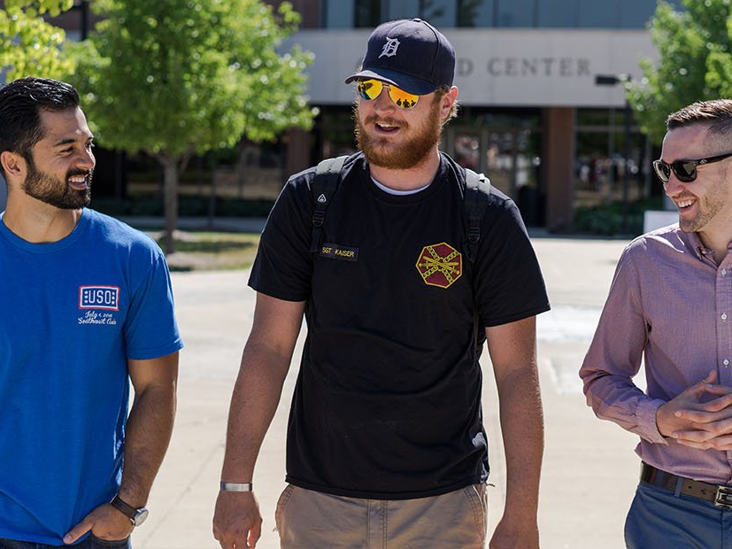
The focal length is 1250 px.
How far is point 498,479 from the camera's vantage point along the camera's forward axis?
7133mm

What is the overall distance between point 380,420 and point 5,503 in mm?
965

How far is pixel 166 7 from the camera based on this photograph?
2186cm

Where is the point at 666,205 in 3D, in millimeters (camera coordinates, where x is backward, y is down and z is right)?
(-33343, -1848, 8096)

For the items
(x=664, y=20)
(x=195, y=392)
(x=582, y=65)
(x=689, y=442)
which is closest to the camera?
(x=689, y=442)

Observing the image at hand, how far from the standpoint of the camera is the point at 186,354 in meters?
11.9

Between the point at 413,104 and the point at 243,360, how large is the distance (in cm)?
83

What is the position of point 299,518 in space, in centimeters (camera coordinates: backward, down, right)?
(-334, 65, -17)

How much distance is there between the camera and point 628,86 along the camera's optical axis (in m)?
27.8

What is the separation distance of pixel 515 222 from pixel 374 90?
0.51 metres

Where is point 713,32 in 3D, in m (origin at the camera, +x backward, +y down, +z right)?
(-26.28, -5.15, 7.39)

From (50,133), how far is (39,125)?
3 cm

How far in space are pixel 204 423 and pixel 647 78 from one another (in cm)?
2081

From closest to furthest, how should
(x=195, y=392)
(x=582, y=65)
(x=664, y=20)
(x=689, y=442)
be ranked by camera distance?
(x=689, y=442) → (x=195, y=392) → (x=664, y=20) → (x=582, y=65)

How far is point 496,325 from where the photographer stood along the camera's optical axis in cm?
330

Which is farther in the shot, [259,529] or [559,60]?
[559,60]

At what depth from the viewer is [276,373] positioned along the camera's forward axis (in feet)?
11.2

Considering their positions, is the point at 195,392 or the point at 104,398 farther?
the point at 195,392

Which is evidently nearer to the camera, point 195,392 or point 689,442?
point 689,442

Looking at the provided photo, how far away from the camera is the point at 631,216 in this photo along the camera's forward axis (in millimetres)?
33037

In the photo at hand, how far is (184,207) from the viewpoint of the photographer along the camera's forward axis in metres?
37.2

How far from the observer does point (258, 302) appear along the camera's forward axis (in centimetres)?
344

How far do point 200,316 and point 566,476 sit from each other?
8.04m
